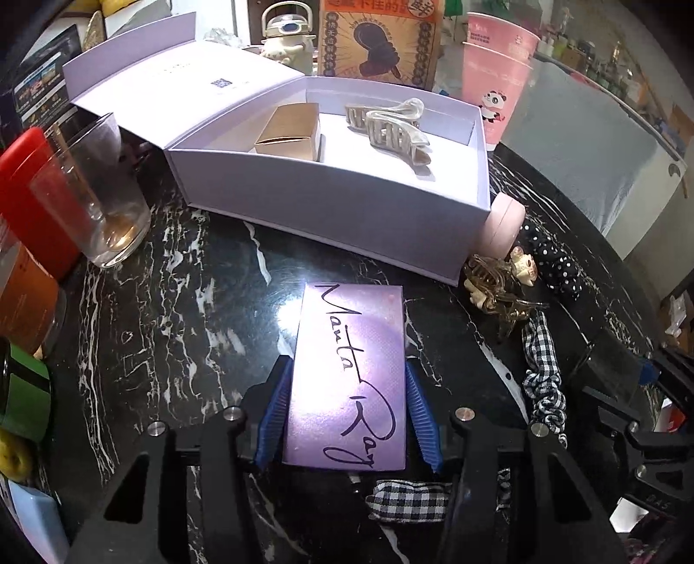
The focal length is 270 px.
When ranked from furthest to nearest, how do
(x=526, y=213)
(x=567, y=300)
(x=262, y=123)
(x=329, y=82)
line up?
(x=329, y=82), (x=262, y=123), (x=526, y=213), (x=567, y=300)

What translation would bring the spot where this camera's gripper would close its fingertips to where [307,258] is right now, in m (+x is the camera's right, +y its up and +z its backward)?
(-0.024, 0.057, -0.033)

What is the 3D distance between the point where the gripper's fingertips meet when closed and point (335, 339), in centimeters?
2.1

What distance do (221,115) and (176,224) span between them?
0.106 meters

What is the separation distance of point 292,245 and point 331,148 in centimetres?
13.1

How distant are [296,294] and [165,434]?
103 millimetres

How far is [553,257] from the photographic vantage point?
0.144 m

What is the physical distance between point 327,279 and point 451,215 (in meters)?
0.078

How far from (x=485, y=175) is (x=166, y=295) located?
8.27 inches

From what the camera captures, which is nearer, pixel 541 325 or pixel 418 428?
pixel 418 428

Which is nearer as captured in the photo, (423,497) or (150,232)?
(423,497)

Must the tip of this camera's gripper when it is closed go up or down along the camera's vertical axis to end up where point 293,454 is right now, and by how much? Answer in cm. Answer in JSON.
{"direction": "down", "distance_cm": 2.9}

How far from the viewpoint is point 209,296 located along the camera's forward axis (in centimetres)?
14.7

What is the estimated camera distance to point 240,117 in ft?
0.656

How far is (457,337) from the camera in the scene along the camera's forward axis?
136mm

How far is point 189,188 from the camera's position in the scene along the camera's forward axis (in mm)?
174

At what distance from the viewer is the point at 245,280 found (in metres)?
0.153

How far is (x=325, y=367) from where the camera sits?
0.110m

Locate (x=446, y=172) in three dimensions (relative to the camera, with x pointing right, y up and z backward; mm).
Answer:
(95, 114, -220)

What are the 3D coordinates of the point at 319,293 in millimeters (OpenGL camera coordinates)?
(-13, 0, -130)

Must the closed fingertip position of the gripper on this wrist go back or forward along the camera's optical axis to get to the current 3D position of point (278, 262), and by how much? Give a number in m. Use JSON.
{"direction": "forward", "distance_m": 0.030}

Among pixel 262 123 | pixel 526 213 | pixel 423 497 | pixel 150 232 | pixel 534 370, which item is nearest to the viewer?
pixel 423 497

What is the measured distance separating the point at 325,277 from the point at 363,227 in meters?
0.037

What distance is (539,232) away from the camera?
0.151 meters

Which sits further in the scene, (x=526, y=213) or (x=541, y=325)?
(x=526, y=213)

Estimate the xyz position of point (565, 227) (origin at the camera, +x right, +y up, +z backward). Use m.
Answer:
(0.225, 0.068, -0.198)

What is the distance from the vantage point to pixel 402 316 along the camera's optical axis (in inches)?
4.82
